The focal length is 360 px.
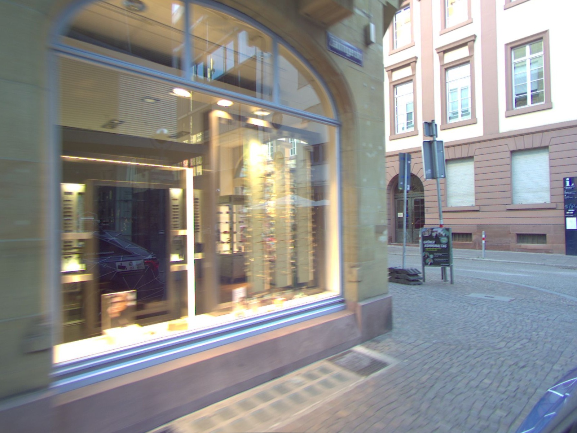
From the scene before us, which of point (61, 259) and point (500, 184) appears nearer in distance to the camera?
point (61, 259)

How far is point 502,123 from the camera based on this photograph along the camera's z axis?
1557cm

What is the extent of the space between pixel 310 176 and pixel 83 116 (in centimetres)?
390

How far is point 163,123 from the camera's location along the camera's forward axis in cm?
622

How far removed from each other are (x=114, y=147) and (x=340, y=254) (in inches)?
237

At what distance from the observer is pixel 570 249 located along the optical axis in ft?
45.4

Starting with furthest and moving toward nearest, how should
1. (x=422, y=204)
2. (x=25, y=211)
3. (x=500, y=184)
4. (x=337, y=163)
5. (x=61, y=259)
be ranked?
(x=422, y=204), (x=500, y=184), (x=337, y=163), (x=61, y=259), (x=25, y=211)

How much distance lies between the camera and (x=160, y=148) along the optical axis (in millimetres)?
8556

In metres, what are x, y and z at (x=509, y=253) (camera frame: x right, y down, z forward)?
(8.51, 1.38, 14.28)

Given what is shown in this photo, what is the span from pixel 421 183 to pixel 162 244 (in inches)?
838

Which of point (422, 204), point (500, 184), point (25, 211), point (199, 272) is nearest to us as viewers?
point (25, 211)

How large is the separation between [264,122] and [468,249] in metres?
14.6

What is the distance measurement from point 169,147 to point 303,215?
18.2ft

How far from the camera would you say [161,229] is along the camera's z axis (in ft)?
11.7

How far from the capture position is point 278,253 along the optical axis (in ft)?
13.7

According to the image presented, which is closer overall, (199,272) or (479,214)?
(199,272)

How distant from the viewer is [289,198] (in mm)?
4267

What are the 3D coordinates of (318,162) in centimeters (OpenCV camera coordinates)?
(38, -67, 458)

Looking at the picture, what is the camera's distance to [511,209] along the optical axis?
15.4 metres

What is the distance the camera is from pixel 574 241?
45.0ft

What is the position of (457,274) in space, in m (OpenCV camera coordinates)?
(4.30, 1.41, 9.40)

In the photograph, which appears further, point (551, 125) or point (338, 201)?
point (551, 125)

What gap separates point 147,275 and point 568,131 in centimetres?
1565
